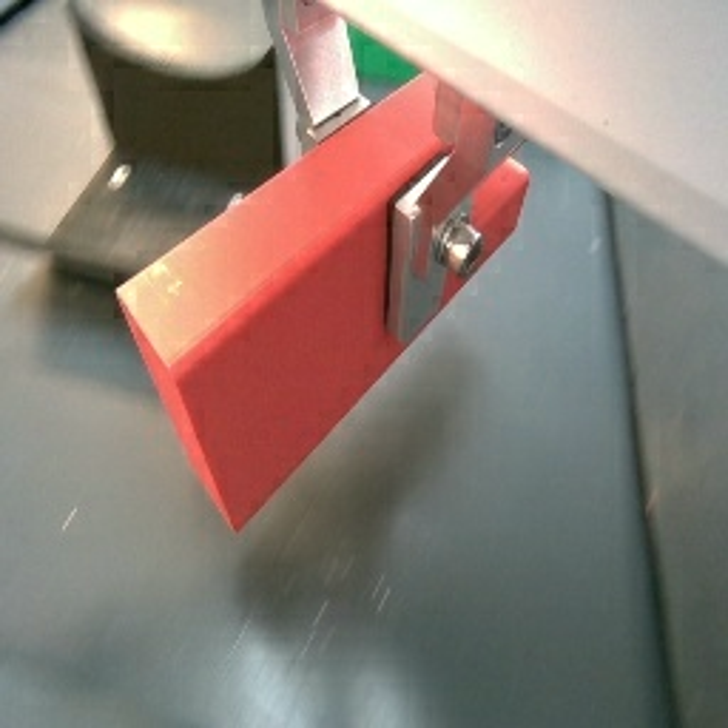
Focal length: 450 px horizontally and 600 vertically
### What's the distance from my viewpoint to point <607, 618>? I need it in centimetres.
17.8

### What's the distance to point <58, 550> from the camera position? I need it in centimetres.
18.0

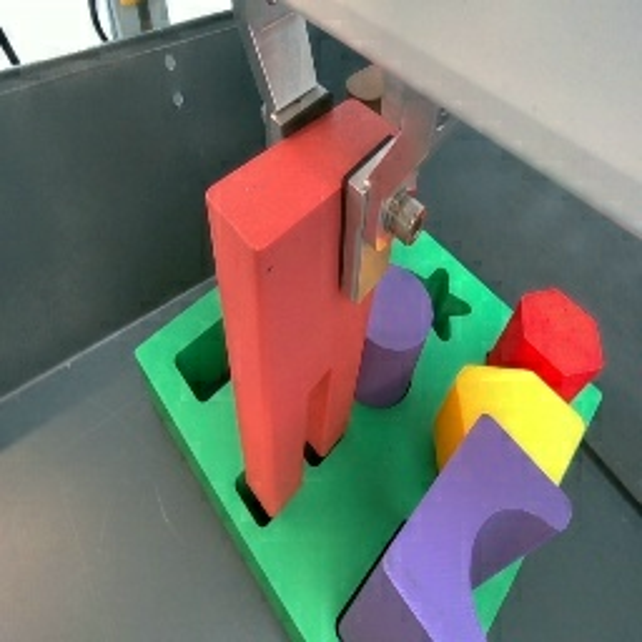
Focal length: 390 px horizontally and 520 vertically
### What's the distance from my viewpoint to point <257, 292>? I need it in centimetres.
11.2

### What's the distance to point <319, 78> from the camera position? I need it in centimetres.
34.7

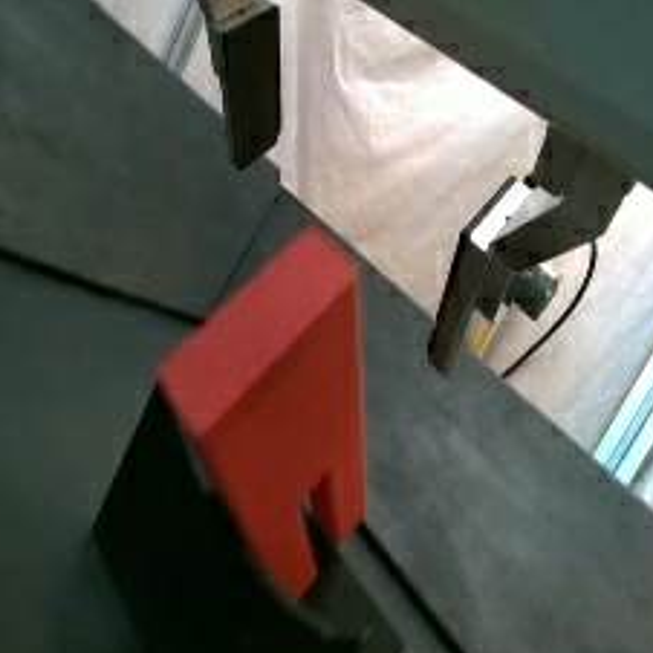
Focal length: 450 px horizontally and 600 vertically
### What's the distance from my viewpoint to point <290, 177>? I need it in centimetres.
69.6

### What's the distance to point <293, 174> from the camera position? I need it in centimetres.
69.5

